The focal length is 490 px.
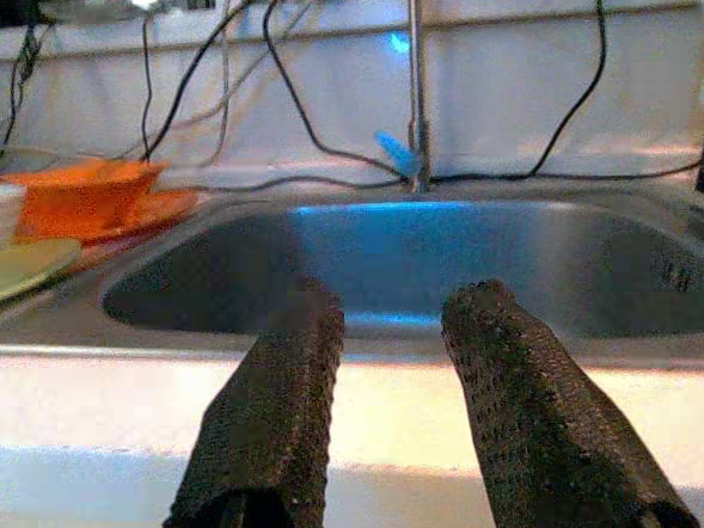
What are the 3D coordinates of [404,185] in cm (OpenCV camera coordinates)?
(6.7, -10.2, 63.0)

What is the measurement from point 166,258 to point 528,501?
0.439 meters

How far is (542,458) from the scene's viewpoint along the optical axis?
0.063 metres

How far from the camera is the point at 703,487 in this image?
0.145 metres

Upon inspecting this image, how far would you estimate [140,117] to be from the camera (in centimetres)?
67.6

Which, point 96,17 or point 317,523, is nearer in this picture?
point 317,523

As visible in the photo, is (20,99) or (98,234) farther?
(20,99)

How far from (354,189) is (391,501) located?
1.700 ft

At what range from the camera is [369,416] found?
187 mm

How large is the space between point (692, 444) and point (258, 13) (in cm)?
60.5

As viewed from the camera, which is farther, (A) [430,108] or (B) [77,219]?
(A) [430,108]

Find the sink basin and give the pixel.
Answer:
(411, 259)

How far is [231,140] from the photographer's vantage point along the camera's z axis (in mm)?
671

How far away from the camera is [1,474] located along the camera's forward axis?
19.3cm

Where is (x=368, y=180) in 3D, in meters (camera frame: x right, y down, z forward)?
(0.021, -0.111, 0.644)

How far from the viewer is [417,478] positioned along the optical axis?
159 millimetres

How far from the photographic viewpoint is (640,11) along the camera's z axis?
1.726 ft

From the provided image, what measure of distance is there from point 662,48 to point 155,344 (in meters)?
0.609
